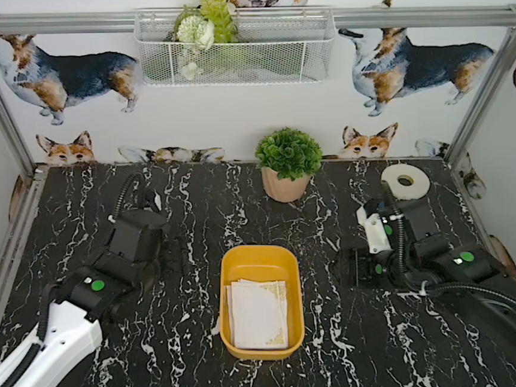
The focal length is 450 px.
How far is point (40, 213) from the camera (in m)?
1.136
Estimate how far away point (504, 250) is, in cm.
107.8
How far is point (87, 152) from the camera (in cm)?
124.7
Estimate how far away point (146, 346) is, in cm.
90.9
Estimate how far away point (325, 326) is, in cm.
93.4
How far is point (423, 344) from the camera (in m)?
0.911
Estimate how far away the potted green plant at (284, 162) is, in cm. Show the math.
Actual span ~ 18.1 cm
Edge pixels: (265, 193), (303, 131)
Span in pixels = sqrt((303 - 265)**2 + (193 - 131)**2) = 73 px
Distance = focal length * actual span / span in pixels = 450 * 18.1 / 73 = 111.6 cm
